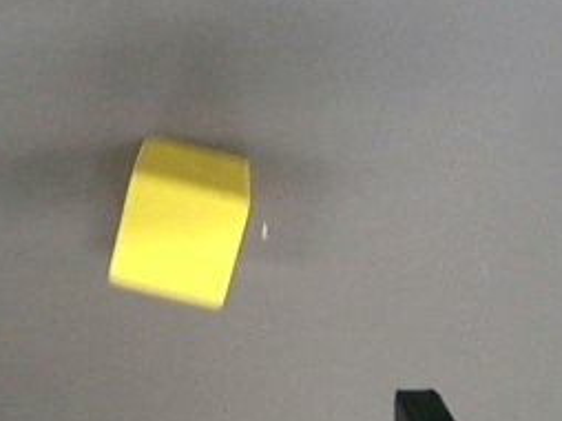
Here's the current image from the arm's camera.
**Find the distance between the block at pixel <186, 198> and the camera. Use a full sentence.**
The block at pixel <186, 198> appears at a camera distance of 13.6 in.

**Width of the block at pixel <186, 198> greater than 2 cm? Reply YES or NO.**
YES

